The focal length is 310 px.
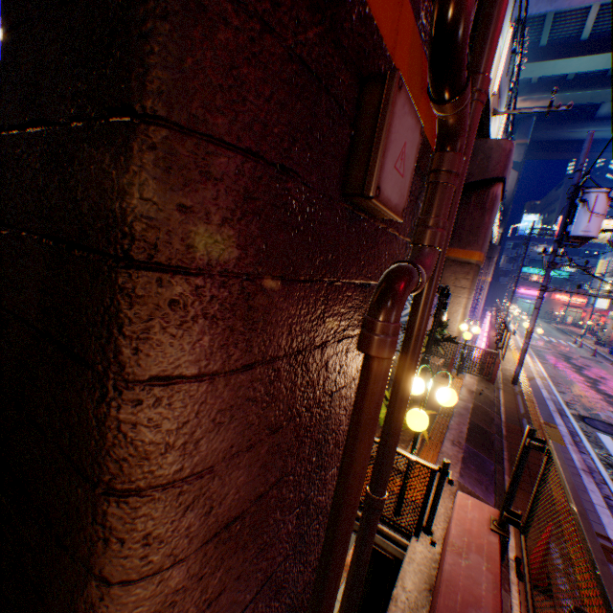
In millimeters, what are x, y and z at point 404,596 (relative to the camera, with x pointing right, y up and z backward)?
(1089, -3213, -3398)

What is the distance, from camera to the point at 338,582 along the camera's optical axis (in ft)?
7.42

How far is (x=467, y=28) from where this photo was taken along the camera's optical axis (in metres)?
1.71

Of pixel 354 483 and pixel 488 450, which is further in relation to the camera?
pixel 488 450

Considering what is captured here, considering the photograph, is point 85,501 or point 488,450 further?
point 488,450

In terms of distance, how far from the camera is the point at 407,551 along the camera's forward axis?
396 centimetres

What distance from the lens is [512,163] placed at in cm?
3791

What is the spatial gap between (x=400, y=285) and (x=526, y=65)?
37019 mm

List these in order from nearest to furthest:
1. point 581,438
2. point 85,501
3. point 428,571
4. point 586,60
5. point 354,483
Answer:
point 85,501 < point 354,483 < point 428,571 < point 581,438 < point 586,60

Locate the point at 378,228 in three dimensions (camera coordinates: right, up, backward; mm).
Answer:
(514, 555, -2178)

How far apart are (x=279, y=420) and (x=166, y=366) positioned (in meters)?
0.79

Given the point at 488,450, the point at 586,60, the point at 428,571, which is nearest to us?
the point at 428,571

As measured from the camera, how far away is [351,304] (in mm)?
2074

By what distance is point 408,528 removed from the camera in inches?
167

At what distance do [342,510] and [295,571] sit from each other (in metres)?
0.80

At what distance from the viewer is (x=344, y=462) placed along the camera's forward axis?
212 centimetres

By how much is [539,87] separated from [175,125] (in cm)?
4303

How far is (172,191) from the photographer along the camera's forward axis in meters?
0.92

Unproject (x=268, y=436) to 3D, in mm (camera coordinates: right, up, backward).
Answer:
(-193, -662, -1564)

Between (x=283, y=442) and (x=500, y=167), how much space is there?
542 inches

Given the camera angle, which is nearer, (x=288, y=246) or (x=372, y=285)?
(x=288, y=246)

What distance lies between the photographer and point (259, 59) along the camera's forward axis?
98cm

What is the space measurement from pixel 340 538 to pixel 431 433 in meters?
5.85
